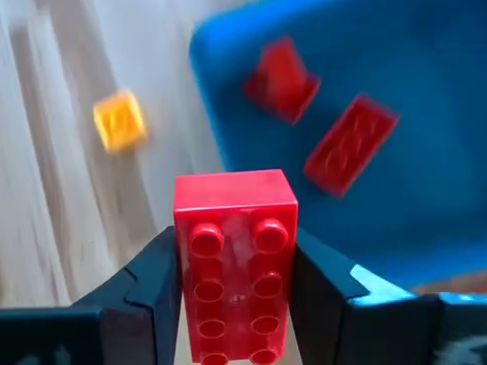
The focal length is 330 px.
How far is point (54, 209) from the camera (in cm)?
28.0
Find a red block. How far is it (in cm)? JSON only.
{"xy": [235, 207], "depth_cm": 8.3}
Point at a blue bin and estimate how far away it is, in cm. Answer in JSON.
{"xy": [420, 222], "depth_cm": 23.9}
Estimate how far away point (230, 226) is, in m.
0.084
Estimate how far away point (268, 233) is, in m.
0.082
